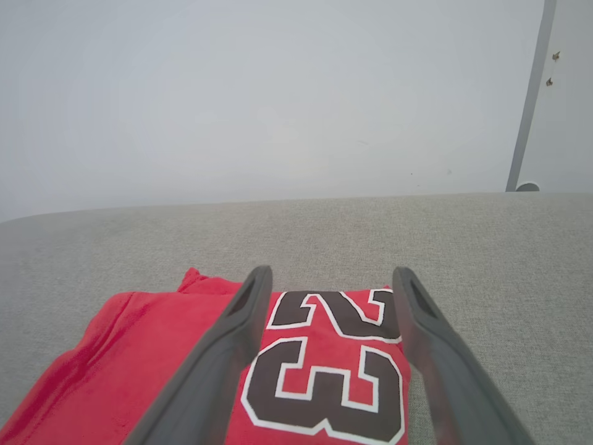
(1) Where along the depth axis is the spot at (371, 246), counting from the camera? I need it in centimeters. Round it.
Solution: about 30cm
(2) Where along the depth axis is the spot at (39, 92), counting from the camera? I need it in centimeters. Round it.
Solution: about 62cm
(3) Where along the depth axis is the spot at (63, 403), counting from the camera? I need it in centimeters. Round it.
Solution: about 19cm
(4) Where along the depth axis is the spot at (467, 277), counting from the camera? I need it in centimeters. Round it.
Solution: about 25cm
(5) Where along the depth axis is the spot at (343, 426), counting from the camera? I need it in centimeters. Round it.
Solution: about 14cm
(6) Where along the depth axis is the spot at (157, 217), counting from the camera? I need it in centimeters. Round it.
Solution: about 46cm
